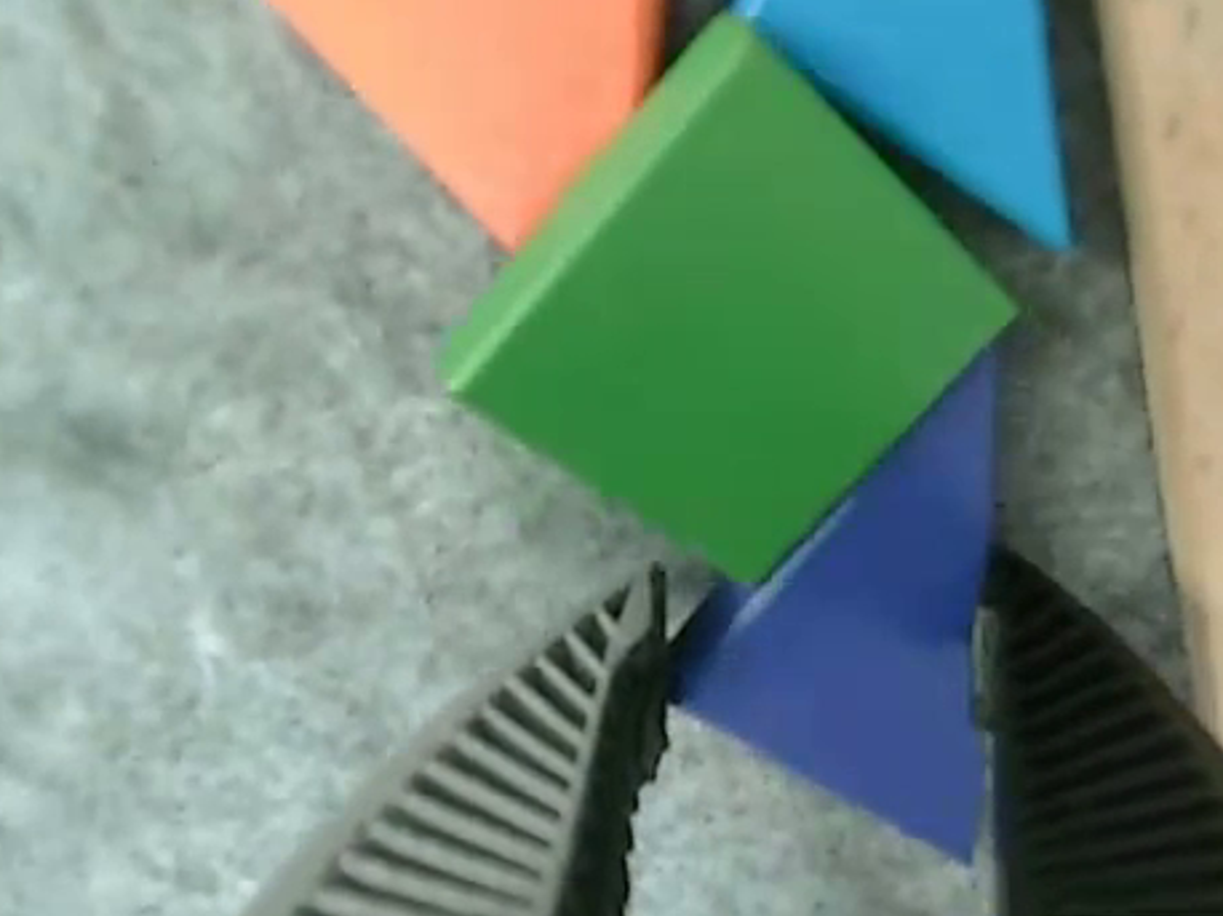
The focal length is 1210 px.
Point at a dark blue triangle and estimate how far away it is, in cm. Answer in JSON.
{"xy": [863, 642], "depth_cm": 11.5}
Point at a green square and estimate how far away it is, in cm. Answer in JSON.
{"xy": [732, 337], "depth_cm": 9.6}
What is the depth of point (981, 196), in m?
0.097
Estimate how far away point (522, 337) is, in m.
0.094
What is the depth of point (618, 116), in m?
0.095
